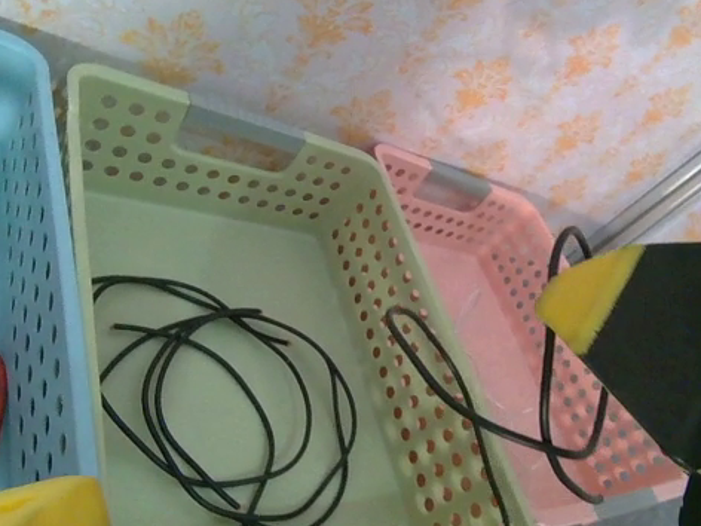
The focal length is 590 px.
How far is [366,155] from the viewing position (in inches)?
16.79

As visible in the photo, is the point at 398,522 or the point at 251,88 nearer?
the point at 398,522

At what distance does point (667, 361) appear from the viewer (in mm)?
134

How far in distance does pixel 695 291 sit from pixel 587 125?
0.434 m

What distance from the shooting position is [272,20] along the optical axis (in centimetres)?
34.7

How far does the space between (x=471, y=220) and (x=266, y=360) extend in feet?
0.912

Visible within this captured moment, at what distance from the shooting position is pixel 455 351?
34.5 cm

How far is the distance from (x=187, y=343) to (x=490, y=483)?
186 millimetres

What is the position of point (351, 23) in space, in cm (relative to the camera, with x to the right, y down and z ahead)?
(0.1, -14.7, 36.5)

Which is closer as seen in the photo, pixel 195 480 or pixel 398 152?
pixel 195 480

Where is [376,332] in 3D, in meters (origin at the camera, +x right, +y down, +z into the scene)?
(0.018, 0.047, 0.398)

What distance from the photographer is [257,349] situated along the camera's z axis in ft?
1.194

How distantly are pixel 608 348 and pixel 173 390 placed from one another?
0.780ft

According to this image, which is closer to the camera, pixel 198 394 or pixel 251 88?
pixel 198 394

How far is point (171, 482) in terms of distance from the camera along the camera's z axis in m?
0.284

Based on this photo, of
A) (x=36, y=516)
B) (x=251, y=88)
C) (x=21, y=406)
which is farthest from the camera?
(x=251, y=88)

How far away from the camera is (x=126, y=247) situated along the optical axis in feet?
1.170

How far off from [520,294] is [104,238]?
37.5 centimetres

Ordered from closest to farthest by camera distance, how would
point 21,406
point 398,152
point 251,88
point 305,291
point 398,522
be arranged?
point 21,406 < point 398,522 < point 251,88 < point 305,291 < point 398,152

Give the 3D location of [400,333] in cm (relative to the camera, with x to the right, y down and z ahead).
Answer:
(3.3, 4.6, 38.0)

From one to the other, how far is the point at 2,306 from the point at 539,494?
37.9cm

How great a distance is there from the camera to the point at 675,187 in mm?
648

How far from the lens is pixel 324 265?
0.452 m
